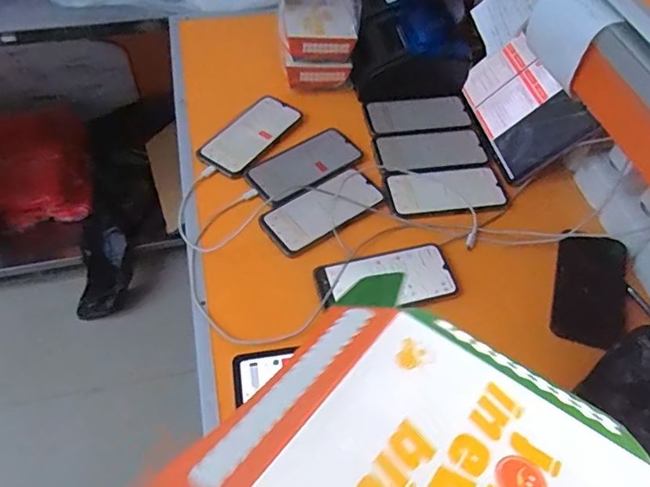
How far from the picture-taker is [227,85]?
39.15 inches

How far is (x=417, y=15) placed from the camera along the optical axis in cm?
83.8

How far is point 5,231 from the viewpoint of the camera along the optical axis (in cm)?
146.5

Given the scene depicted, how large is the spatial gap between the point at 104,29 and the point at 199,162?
0.495m

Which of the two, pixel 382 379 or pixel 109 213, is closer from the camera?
pixel 382 379

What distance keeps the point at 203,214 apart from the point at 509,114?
47.7cm

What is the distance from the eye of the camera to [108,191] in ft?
5.166

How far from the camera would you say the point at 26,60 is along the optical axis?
165.6cm

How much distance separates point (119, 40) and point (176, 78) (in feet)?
3.434

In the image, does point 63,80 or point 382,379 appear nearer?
point 382,379

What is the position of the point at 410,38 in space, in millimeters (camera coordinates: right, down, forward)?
(133, -319, 810)

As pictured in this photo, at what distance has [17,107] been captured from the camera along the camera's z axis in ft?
5.896

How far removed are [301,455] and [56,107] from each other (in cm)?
194.9

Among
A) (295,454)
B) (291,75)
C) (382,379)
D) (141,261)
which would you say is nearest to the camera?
(295,454)

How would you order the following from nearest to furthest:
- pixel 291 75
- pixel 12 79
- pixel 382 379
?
pixel 382 379
pixel 291 75
pixel 12 79

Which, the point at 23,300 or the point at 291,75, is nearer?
the point at 291,75

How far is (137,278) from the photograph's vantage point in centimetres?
154.9

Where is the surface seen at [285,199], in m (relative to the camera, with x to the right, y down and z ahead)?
(-0.054, -0.061, 0.716)

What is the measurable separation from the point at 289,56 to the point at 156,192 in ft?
3.088

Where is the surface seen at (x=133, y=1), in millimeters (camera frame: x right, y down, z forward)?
(-367, -462, 996)

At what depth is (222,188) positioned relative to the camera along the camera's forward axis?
0.736 meters

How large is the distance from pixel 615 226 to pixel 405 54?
393 mm

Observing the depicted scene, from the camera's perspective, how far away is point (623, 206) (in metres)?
0.690
